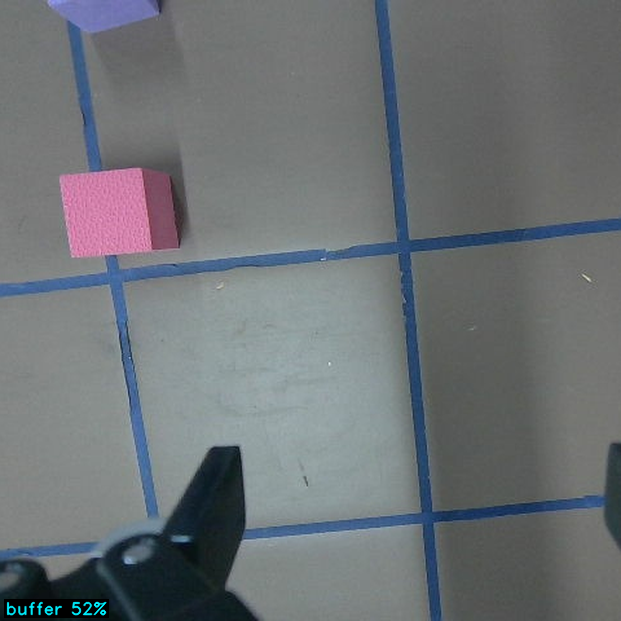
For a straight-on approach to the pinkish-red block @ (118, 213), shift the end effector 8.1 in left and 1.9 in up.
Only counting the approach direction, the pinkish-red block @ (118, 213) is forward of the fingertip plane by 11.2 in.
